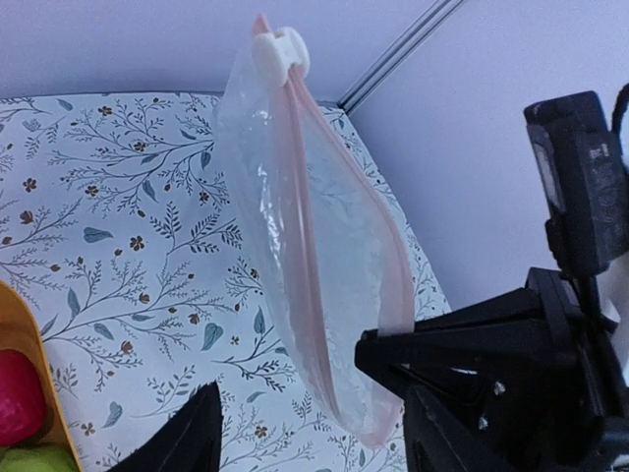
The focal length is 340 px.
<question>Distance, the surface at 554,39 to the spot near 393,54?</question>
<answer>Around 0.331 m.</answer>
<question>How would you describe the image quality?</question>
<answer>Slightly soft, with a cool bluish tint</answer>
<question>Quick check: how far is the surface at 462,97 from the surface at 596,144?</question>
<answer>Around 0.596 m.</answer>
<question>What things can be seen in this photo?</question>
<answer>Clear plastic bag, black gripper, patterned surface, container with red and green items, pale walls</answer>
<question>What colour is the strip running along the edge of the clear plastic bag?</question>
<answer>The strip is pale pink.</answer>
